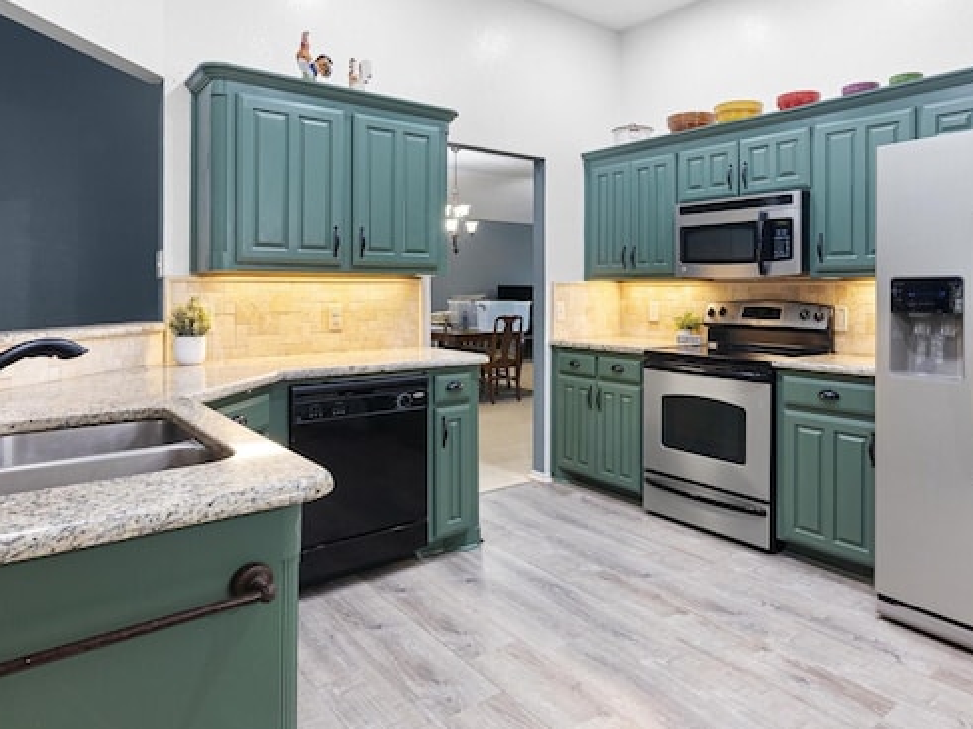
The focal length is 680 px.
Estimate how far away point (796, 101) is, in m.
3.586
